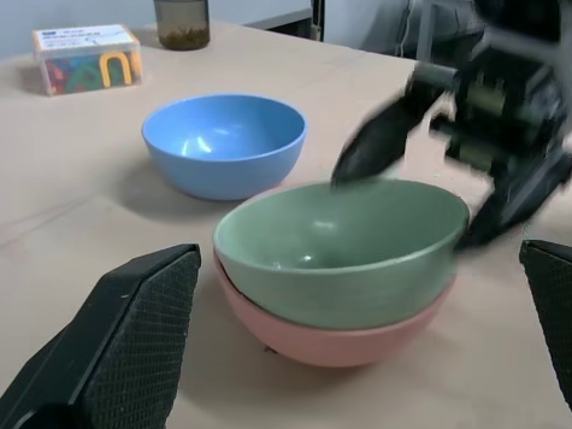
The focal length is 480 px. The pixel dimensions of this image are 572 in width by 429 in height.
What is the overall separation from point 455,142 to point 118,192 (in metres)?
0.293

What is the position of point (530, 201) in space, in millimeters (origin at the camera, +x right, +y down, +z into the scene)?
(110, -6, 206)

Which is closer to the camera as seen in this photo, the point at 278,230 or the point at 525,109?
the point at 525,109

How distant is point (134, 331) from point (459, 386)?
225mm

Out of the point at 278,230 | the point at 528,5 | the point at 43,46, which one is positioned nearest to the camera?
the point at 528,5

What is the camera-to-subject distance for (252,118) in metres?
0.460

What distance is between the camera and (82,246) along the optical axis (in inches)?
14.12

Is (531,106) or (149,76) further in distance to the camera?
(149,76)

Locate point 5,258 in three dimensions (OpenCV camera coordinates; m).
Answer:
(-0.200, 0.032, 0.351)

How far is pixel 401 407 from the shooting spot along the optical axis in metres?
0.238

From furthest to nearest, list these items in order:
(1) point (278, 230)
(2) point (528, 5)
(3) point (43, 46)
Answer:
(3) point (43, 46) → (1) point (278, 230) → (2) point (528, 5)

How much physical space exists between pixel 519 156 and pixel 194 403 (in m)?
0.201

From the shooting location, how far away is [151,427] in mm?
75

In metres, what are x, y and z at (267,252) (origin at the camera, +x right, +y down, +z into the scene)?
(-0.010, 0.023, 0.290)

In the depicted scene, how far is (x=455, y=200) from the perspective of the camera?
0.232m

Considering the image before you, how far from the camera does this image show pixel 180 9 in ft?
2.504

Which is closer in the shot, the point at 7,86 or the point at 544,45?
the point at 544,45

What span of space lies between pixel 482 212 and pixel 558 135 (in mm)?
55

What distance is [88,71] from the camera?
0.638 metres

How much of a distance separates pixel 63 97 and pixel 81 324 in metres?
0.627

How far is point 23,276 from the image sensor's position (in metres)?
0.334

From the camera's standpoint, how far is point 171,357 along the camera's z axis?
0.281 ft

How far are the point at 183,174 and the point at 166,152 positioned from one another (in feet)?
0.070
